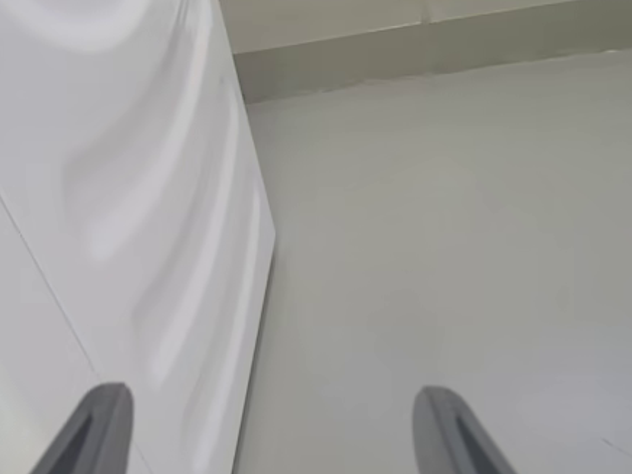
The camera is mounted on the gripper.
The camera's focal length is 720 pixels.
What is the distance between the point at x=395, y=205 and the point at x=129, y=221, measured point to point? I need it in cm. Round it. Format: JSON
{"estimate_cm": 46}

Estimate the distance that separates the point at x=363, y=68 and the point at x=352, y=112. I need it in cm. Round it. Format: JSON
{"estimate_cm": 6}

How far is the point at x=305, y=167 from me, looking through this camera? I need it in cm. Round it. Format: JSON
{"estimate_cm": 92}

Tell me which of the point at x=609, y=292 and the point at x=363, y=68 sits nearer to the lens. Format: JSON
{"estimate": "point at x=609, y=292"}

